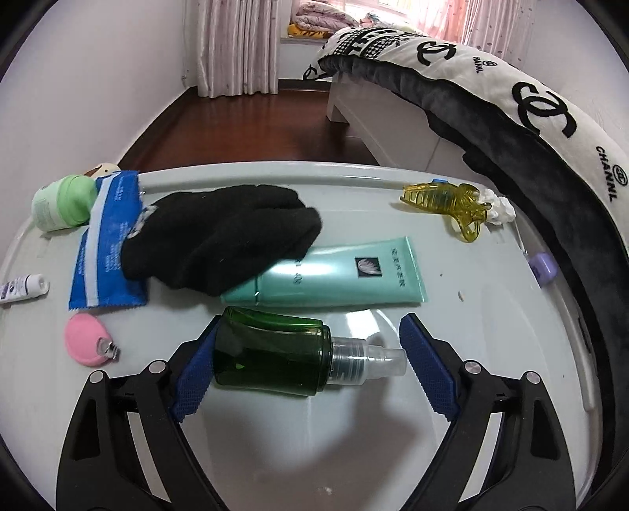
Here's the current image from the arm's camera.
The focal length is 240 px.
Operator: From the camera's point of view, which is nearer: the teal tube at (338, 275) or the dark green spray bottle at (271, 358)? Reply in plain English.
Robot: Between the teal tube at (338, 275) and the dark green spray bottle at (271, 358), the one closer to the camera is the dark green spray bottle.
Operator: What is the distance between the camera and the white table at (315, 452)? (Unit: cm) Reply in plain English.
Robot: The range from the camera to the white table at (315, 452) is 8.5 centimetres.
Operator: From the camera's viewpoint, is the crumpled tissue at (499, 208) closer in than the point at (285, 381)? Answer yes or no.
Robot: no
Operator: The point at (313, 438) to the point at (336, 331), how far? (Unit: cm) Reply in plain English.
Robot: The direct distance between the point at (313, 438) and the point at (336, 331) works out to 5.9 centimetres.
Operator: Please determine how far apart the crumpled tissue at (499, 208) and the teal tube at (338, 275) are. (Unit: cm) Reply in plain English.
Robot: The real-world distance between the crumpled tissue at (499, 208) and the teal tube at (338, 275) is approximately 19.2 centimetres.
